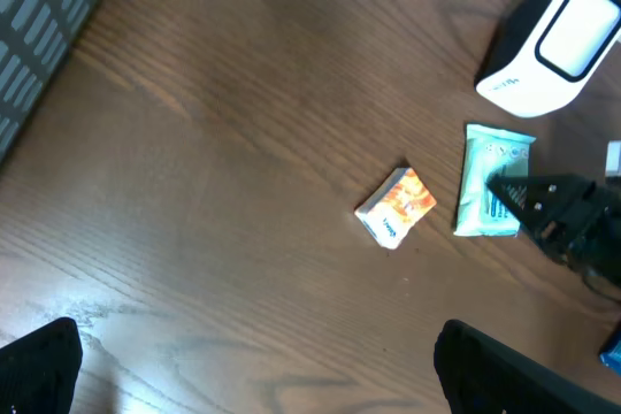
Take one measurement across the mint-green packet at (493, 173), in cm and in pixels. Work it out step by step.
Physical span ≈ 12.9 cm
Edge pixels: (482, 235), (501, 131)
Apparent span = √((501 - 482)² + (235 - 131)²) = 106 px
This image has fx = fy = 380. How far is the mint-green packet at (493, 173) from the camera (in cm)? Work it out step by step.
Depth = focal length × physical span / apparent span = 380 × 12.9 / 106 = 46.2 cm
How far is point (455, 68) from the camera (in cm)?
43.3
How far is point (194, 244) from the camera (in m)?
0.369
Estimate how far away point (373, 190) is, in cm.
41.2
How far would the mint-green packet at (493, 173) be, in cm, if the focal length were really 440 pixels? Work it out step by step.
Depth = focal length × physical span / apparent span = 440 × 12.9 / 106 = 53.5 cm
